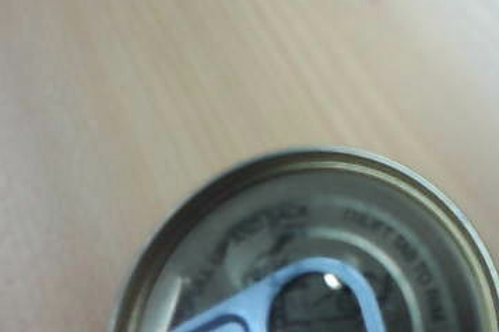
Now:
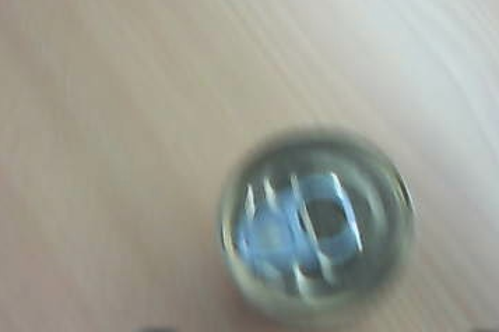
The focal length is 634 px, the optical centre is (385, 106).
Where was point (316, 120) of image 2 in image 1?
hidden
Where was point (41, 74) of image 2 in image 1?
[53, 153]
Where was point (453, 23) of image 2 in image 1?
out of view
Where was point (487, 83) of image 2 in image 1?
out of view
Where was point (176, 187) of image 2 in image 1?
hidden
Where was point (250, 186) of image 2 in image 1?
moved
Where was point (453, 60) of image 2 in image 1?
out of view
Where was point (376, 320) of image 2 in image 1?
out of view
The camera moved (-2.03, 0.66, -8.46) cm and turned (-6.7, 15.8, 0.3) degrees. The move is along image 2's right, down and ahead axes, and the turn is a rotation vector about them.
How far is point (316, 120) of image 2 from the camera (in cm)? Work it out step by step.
Match in image 1: hidden, so can't triangulate
Depth by eye ≈ 26.2 cm
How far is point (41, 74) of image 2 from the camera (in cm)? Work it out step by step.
Match in image 1: (53, 153)
Lens distortion: small
Without the rotation = (53, 153) rotated by (6.7, -15.8, -0.3) degrees = (-214, 83)
Parallax in x = -214 - 41 = -255 px
Pixels from centre = -214 - 385 = -599 px
Depth = (focal length * move right - pixels from centre * move ahead) / parallax = (634 * (-2.03) - (-599) * (-8.46)) / (-255) = (-1287.02 - 5067.54) / (-255) = -6354.56 / (-255) = 24.9 cm
